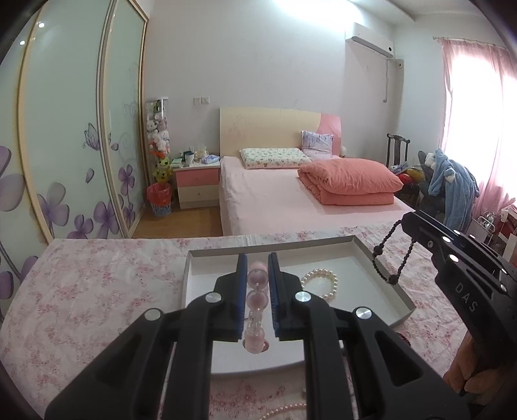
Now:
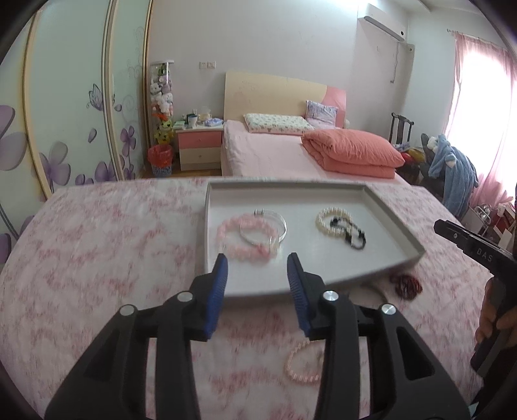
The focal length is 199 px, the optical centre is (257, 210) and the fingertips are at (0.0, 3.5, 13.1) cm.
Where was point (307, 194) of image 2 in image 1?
[291, 255]
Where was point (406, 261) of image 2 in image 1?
[397, 321]
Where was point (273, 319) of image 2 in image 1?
[245, 390]
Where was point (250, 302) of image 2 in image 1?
[221, 377]
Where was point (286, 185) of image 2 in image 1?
[270, 247]
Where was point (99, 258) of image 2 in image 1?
[92, 321]
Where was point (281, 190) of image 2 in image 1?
[263, 253]
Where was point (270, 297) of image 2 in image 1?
[243, 373]
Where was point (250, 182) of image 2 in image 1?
[231, 247]
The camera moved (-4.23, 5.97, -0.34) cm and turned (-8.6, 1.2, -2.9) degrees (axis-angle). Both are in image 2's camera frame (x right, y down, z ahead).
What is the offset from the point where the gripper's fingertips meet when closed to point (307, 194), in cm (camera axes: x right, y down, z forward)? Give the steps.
In image 1: (291, 255)
Lens distortion: small
Without the rotation = (291, 255) rotated by (8.6, -1.2, 2.9) degrees = (284, 226)
Disparity in y = 226 - 194 = 32 px
Pixels from centre = 226 - 210 = 16 px
Depth = (focal length · move down - pixels from centre · move ahead) / disparity = (199 · 5.97 - 16 · (-0.34)) / 32 = (1188.03 - (-5.44)) / 32 = 1193.47 / 32 = 37.3 cm
Right of the camera ≈ 9.6 cm
Down from the camera ≈ -3.1 cm
From the fingertips = (right, down, depth) - fingertips = (9.6, -3.1, 37.3) - (0.0, 3.5, 13.1) = (9.6, -6.6, 24.2) cm
Between the fingers? no
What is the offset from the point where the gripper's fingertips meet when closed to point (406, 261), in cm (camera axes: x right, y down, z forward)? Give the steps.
In image 1: (397, 321)
Lens distortion: too large to triangulate
Estimated depth ≈ 21.5 cm
Right of the camera ≈ 21.0 cm
Down from the camera ≈ 7.1 cm
From the fingertips = (right, down, depth) - fingertips = (21.0, 7.1, 21.5) - (0.0, 3.5, 13.1) = (21.0, 3.6, 8.4) cm
Between the fingers? no
